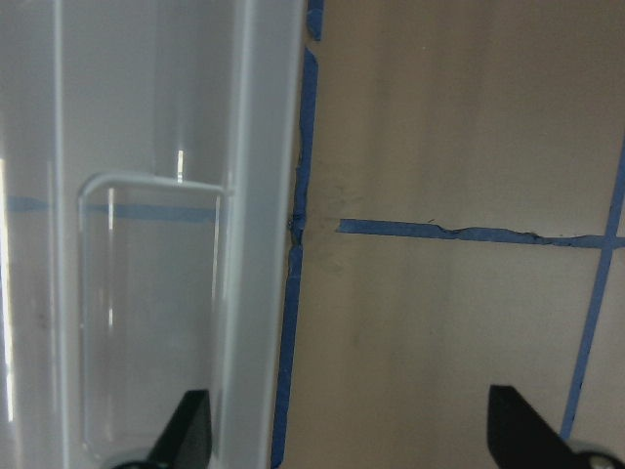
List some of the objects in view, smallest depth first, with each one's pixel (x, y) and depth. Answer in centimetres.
- clear plastic container: [145, 146], 29.1 cm
- blue tape strip: [310, 72], 29.4 cm
- blue tape strip: [143, 212], 29.9 cm
- blue tape strip: [346, 226], 31.8 cm

